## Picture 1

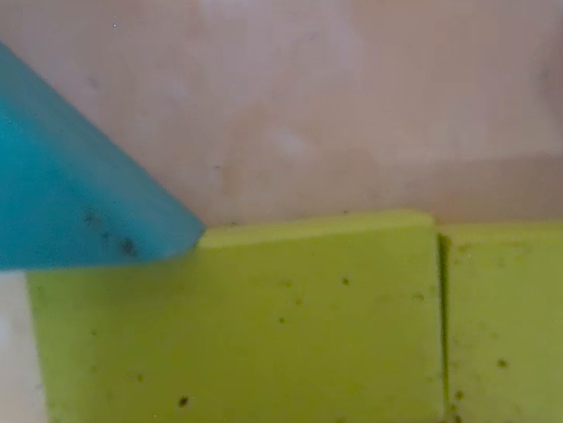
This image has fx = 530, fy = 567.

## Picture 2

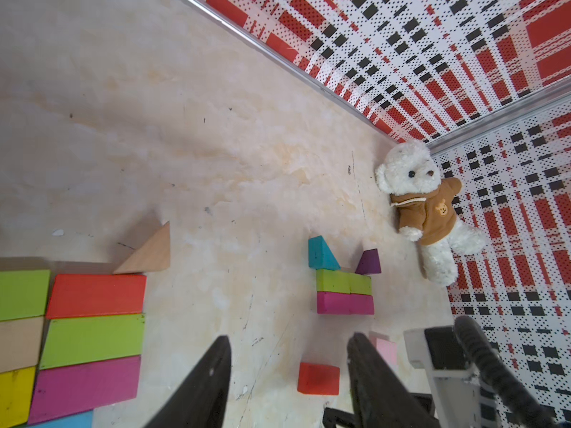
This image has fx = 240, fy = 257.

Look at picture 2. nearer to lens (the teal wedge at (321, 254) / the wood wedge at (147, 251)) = the wood wedge
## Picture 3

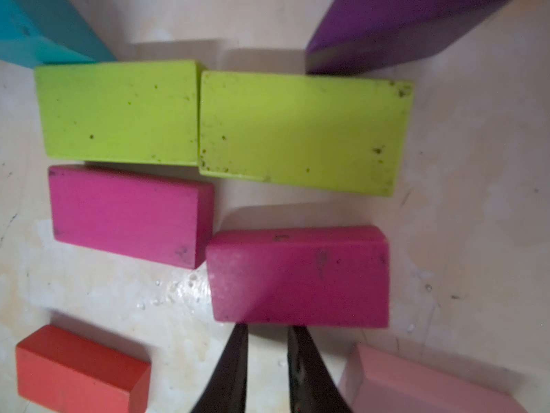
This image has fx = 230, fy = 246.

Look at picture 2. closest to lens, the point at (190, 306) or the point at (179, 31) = the point at (190, 306)
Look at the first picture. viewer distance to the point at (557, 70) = 4in
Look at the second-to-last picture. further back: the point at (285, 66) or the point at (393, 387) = the point at (285, 66)
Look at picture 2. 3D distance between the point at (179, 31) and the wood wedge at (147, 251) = 11in
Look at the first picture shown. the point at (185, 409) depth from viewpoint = 3in
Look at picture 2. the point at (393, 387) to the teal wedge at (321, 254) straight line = 11in
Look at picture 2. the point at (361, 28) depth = 18in
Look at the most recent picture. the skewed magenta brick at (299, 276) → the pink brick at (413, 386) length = 2in
